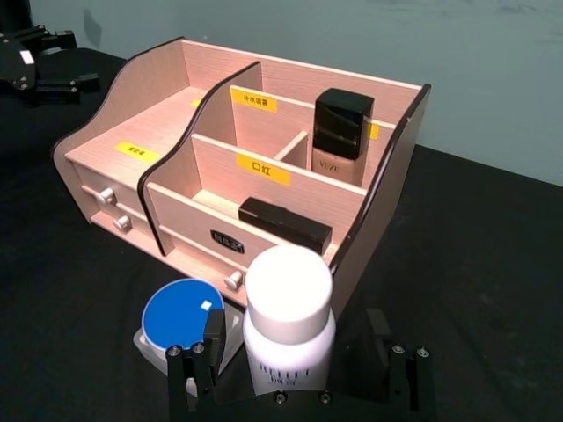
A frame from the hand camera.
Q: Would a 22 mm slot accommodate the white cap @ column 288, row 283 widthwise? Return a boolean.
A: False
